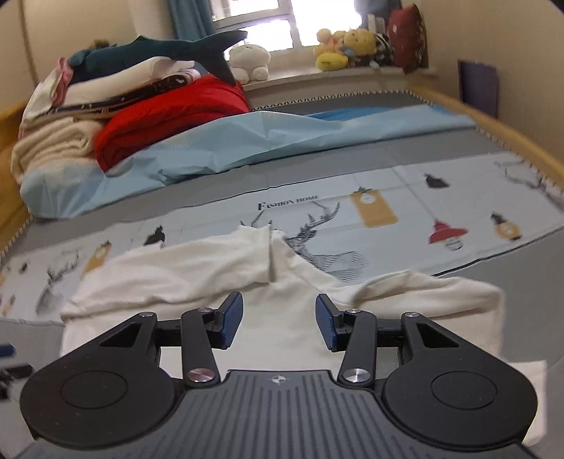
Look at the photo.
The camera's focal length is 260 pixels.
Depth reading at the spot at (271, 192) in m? 0.579
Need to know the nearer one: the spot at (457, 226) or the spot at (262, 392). spot at (262, 392)
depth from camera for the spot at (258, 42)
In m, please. 1.714
